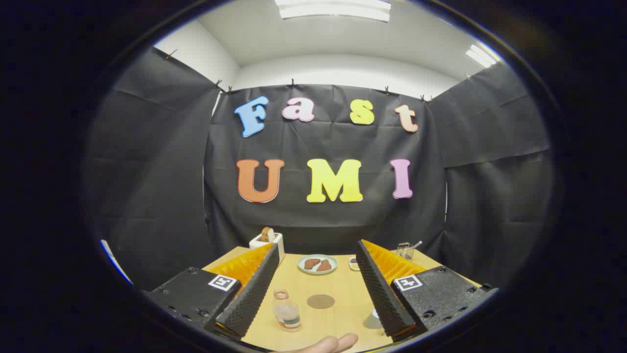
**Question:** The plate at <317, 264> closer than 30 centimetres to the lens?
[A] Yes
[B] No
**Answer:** [B] No

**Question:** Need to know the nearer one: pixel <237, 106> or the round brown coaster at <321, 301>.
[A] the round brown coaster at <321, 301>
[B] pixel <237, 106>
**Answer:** [A] the round brown coaster at <321, 301>

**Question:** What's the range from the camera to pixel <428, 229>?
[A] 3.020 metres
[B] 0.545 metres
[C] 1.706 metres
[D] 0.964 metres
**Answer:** [D] 0.964 metres

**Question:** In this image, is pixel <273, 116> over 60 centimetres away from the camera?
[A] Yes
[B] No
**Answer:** [A] Yes

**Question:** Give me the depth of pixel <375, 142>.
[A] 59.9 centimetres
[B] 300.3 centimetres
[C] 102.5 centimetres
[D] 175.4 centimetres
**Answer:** [C] 102.5 centimetres

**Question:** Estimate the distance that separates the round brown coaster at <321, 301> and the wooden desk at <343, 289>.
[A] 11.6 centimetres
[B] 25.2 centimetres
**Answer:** [A] 11.6 centimetres

